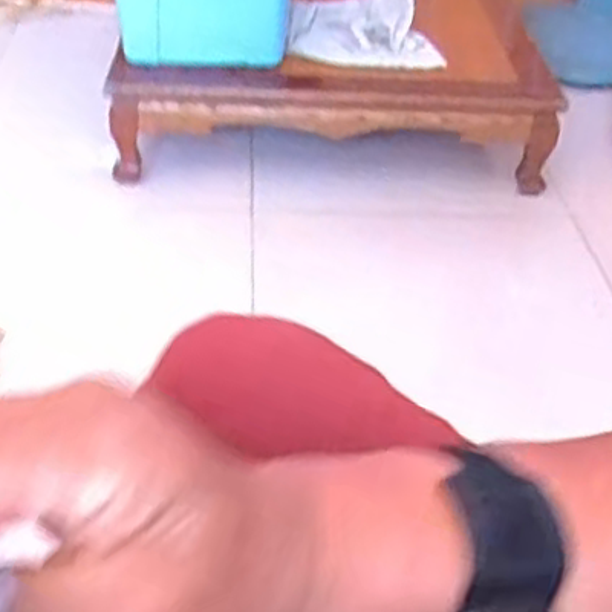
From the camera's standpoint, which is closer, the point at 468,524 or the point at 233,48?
the point at 468,524

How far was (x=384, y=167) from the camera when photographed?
1457mm

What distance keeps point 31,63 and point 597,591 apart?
6.068 ft

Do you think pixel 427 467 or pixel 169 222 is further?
pixel 169 222

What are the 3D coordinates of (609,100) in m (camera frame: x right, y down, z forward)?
(0.569, -0.385, 1.797)

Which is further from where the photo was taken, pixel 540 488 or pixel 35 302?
pixel 35 302

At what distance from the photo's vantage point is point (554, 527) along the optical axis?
301 mm

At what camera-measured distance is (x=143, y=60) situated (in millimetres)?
1465

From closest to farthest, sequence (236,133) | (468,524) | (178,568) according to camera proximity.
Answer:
(178,568)
(468,524)
(236,133)

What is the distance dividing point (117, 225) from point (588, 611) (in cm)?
127.8

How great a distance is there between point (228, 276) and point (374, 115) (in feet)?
1.096

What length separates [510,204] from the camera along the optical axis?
1.493m

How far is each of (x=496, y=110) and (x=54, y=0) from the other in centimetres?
114.5

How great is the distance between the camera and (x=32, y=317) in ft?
4.964

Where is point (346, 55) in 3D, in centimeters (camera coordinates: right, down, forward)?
(6.5, -40.1, 153.1)

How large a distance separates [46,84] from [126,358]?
63.3cm

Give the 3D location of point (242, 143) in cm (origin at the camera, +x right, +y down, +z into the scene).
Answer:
(-9.7, -24.8, 145.8)

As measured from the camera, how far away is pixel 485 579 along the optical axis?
0.949 feet

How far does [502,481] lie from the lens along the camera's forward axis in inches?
11.96

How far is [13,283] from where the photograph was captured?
1506 millimetres

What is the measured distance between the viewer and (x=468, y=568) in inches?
11.27

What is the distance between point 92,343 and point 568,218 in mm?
775

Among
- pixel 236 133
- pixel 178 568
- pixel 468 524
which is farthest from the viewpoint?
pixel 236 133
